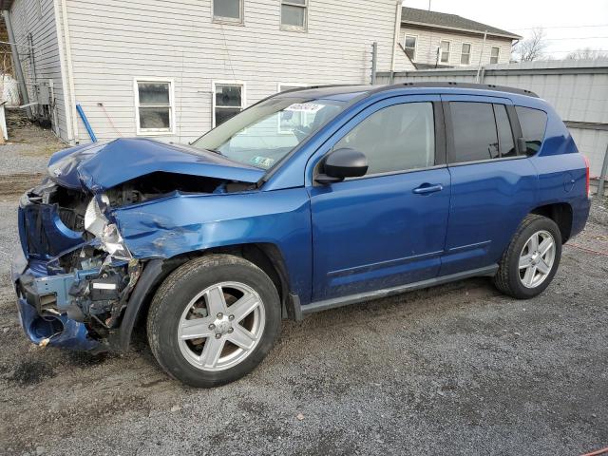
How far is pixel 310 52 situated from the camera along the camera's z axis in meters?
13.3

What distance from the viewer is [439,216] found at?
11.2 ft

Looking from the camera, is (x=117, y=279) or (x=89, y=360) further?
(x=89, y=360)

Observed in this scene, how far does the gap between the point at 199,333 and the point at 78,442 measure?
0.78m

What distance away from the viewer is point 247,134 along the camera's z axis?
3613 millimetres

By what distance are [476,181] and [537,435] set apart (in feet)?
5.91

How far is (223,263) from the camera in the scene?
8.77 feet

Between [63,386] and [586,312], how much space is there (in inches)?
161

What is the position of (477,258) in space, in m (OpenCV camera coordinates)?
(1.41, 0.25, 3.82)

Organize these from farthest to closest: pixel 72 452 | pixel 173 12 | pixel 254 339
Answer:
pixel 173 12 > pixel 254 339 > pixel 72 452

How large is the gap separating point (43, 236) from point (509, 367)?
313cm

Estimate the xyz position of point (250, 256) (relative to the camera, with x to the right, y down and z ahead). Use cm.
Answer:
(-34, 18, 298)

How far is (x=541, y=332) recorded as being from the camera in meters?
3.70

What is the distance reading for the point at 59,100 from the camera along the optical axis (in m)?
11.5

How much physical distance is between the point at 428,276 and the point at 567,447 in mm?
1446

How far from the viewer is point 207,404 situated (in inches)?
105

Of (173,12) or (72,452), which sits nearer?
(72,452)

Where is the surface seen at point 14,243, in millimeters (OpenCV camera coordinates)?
(-3151, 171, 5105)

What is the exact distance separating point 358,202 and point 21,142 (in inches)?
477

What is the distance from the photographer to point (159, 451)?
7.51 ft

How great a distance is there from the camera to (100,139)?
37.0ft

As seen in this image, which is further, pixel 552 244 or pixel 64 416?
pixel 552 244

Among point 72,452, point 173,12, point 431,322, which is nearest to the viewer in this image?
point 72,452
